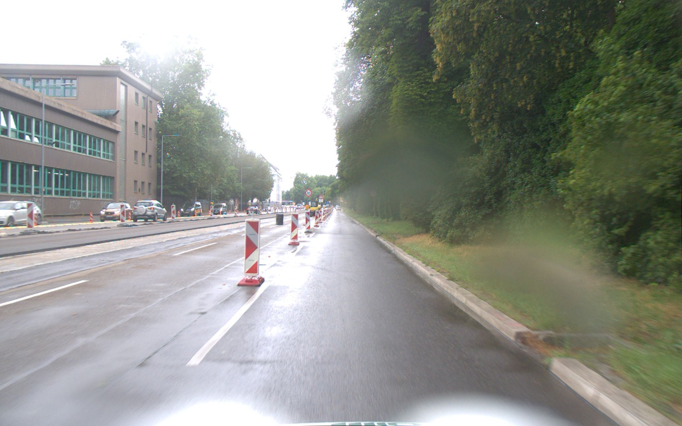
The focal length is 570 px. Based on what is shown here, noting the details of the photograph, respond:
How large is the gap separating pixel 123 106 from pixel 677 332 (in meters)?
73.1

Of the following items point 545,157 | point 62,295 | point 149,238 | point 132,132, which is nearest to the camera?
point 62,295

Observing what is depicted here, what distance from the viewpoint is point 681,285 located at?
8.47 metres

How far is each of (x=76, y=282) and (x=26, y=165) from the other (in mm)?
44694

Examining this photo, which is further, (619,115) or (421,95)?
(421,95)

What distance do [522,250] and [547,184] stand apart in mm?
3030

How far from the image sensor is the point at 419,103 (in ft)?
84.2

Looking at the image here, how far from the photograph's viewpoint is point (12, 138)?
46.3 meters

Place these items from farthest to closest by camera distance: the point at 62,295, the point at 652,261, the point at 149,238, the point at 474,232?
the point at 149,238, the point at 474,232, the point at 652,261, the point at 62,295

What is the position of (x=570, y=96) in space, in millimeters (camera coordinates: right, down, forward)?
(6222, -2978, 15891)

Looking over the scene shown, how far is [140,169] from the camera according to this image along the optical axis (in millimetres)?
76132

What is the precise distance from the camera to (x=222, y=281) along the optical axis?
434 inches

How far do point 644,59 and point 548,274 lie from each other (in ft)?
15.1

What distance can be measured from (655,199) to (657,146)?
0.89m

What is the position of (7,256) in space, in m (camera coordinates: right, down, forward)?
(-8.75, 1.16, 14.82)

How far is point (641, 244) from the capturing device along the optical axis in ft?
32.4

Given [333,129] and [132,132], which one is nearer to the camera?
[333,129]

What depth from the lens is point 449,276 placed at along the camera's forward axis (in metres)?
11.5

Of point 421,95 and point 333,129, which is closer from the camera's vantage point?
point 421,95

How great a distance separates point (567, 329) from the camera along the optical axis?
20.9 feet

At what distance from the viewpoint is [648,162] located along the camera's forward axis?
9.57 metres

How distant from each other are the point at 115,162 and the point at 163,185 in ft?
31.8

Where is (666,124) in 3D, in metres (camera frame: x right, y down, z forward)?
(4.78, -1.21, 8.57)
